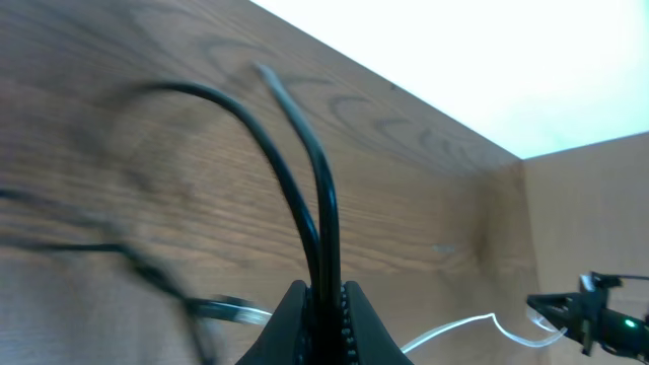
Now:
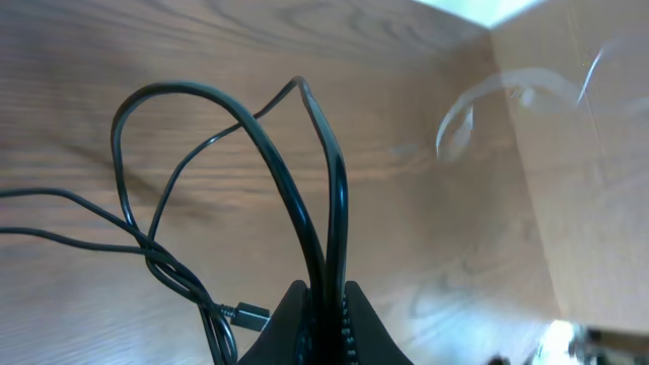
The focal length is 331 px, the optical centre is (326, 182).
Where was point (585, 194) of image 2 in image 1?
hidden
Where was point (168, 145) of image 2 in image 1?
[284, 207]
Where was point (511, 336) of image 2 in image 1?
out of view
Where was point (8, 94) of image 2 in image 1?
[203, 149]
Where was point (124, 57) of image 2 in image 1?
[272, 136]
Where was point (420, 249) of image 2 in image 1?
[445, 345]
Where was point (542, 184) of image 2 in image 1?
hidden
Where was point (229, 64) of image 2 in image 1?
[334, 154]
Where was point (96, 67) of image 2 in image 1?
[254, 140]
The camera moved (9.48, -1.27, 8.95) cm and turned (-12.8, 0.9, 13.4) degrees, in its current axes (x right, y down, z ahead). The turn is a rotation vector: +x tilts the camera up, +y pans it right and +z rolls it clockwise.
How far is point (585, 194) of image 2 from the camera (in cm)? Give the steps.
Same point in image 1: hidden, so can't triangulate
Estimated depth ≈ 78.8 cm
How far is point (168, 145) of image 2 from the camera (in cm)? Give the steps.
Same point in image 1: (284, 207)
Lens distortion: small
With the camera's turn undone = (284, 207) rotated by (12.8, -0.9, -13.4) degrees = (277, 143)
Shift in x = 277 - 168 = 109 px
Pixels from centre = 277 - 326 = -49 px
Depth = (focal length × move right - pixels from centre × move ahead) / shift = (331 × 9.48 - (-49) × 8.95) / 109 = (3137.88 - (-438.55)) / 109 = 3576.43 / 109 = 32.8 cm
